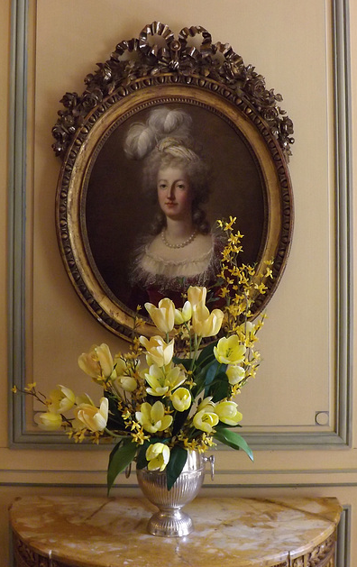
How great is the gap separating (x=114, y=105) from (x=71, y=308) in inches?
26.2

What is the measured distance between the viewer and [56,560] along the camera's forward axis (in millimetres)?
1487

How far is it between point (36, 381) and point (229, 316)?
0.66m

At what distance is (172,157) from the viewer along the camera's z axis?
1.91 m

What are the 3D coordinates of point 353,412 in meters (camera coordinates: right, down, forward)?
(0.58, 0.42, 1.94)

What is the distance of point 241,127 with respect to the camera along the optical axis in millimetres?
1897

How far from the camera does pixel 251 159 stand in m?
1.90

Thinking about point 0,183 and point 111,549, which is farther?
point 0,183

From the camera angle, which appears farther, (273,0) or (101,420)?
(273,0)

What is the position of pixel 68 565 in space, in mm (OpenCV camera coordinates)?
(-274, 707, 1484)

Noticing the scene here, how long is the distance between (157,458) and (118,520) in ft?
1.24

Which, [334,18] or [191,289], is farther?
[334,18]

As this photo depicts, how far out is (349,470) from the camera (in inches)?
75.7

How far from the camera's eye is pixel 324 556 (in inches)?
63.3

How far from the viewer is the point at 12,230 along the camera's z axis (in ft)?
6.31

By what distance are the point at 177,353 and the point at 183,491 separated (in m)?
0.43

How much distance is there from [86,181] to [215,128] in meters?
0.45

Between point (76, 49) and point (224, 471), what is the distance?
1459mm

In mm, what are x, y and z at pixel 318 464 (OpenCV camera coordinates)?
(456, 589, 1924)

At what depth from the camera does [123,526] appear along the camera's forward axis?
5.37ft

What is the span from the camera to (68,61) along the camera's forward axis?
6.34 feet
